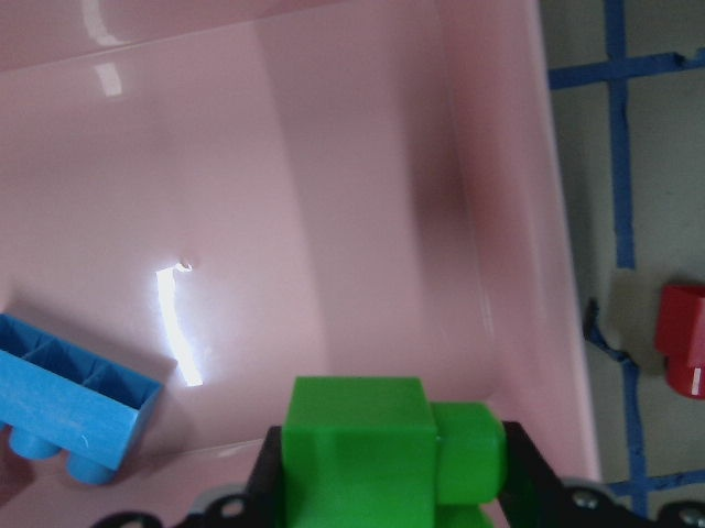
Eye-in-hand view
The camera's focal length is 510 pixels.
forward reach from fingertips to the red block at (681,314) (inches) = 4.0
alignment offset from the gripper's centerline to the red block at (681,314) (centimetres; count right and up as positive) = (15.2, 2.2)
